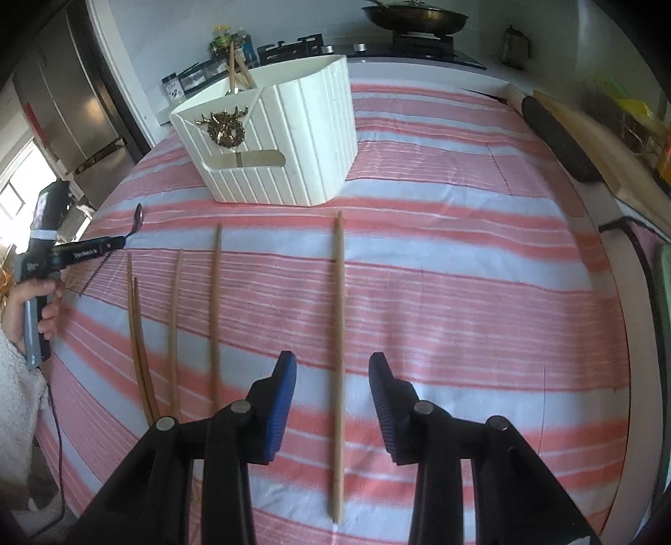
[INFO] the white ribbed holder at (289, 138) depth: 17.4 cm
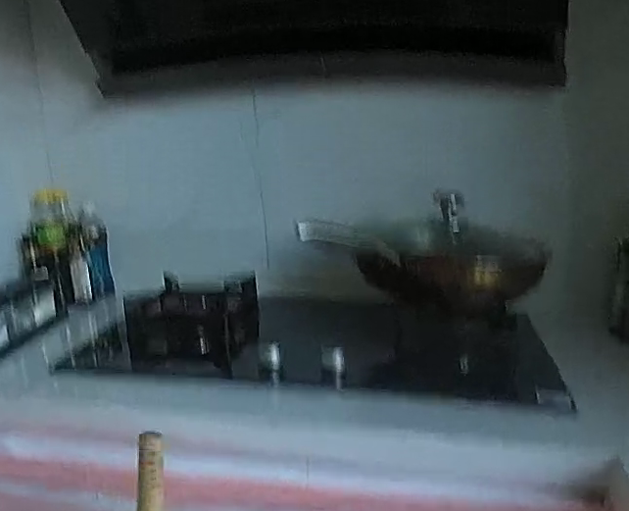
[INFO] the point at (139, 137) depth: 124.2 cm
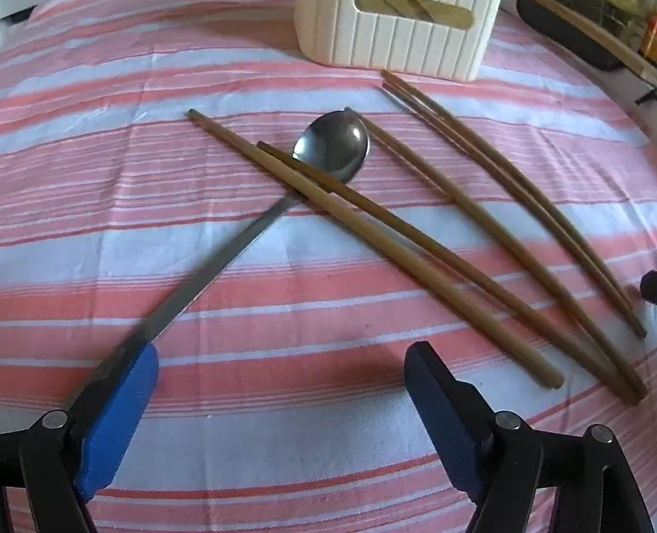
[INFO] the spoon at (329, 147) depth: 16.5 cm
